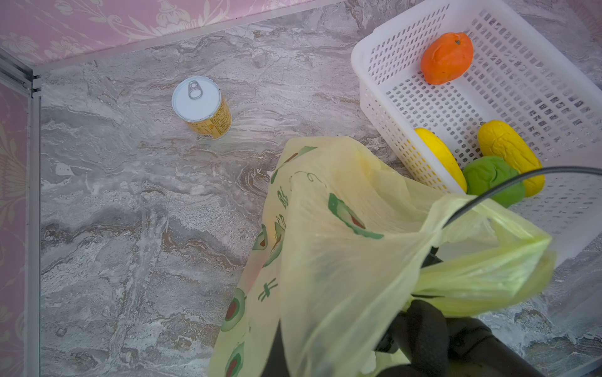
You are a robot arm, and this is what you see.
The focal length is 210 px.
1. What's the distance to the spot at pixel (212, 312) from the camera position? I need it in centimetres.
31.0 centimetres
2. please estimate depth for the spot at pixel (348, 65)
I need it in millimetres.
422 millimetres
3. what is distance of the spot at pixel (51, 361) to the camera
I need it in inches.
11.5 inches
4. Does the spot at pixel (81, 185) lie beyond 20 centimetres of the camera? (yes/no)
yes
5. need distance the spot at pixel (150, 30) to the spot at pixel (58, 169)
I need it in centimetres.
30.1 centimetres
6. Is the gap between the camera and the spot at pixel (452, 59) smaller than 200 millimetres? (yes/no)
no
